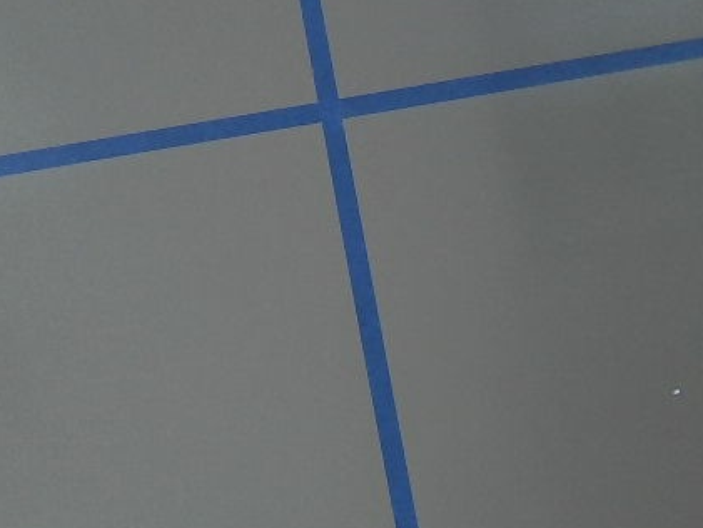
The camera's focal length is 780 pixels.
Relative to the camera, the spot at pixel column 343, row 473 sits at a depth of 13.9 in.
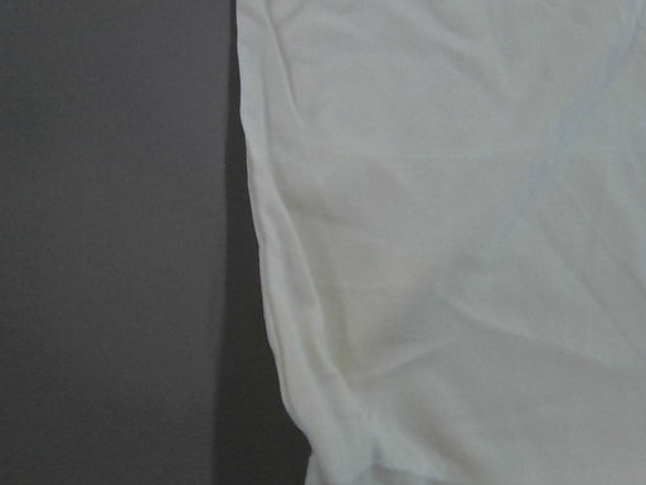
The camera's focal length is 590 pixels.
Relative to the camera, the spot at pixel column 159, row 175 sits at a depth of 7.7 in.
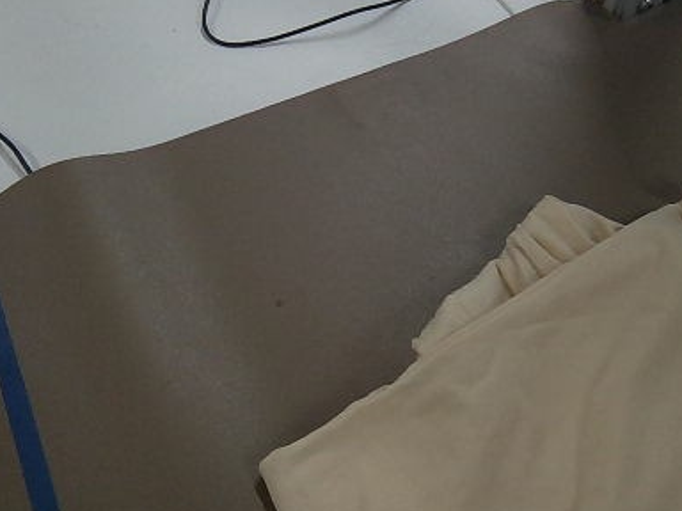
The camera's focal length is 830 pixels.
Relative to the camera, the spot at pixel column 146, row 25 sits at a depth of 25.1 in.
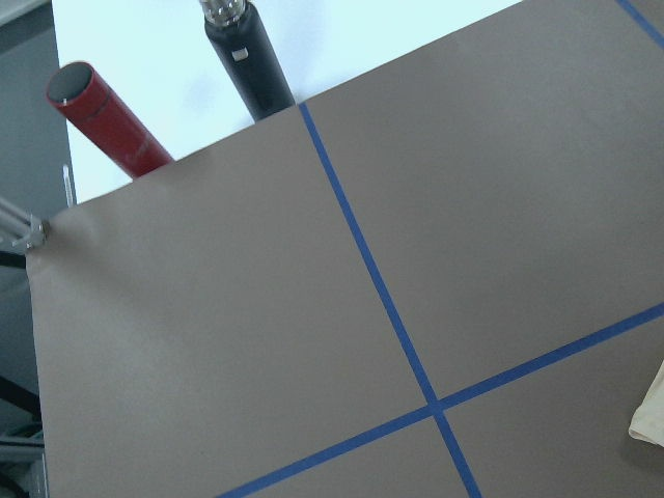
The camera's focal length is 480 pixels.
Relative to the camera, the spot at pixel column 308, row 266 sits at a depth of 21.0 in.
